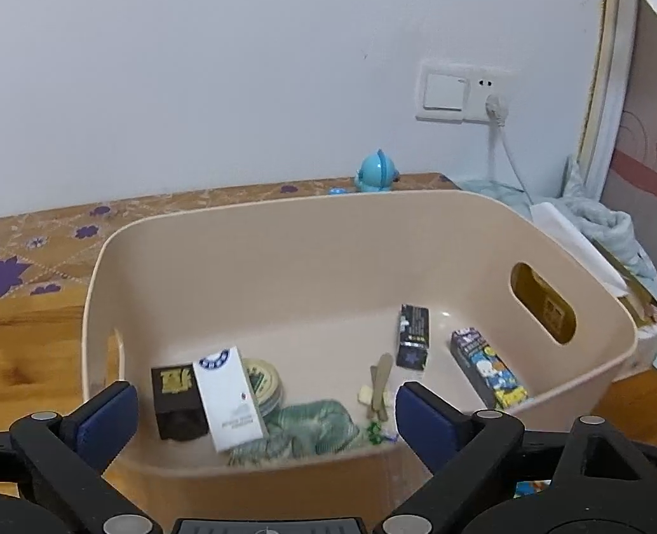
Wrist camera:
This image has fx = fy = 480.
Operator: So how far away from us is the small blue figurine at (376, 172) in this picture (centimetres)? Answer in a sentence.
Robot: The small blue figurine at (376, 172) lies at roughly 58.5 cm from the camera.
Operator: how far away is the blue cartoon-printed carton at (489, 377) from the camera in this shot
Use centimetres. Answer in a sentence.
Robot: Along the camera's viewing axis, the blue cartoon-printed carton at (489, 377) is 32.8 cm out.
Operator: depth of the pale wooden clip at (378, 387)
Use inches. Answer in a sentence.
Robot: The depth of the pale wooden clip at (378, 387) is 13.3 in.
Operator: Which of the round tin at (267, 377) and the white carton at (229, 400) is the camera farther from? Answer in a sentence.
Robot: Comparing how far the round tin at (267, 377) and the white carton at (229, 400) are from the camera, the farther is the round tin.
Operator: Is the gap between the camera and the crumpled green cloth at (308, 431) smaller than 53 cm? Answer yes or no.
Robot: yes
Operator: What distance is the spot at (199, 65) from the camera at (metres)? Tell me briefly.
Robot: The spot at (199, 65) sits 0.536 m from the camera.
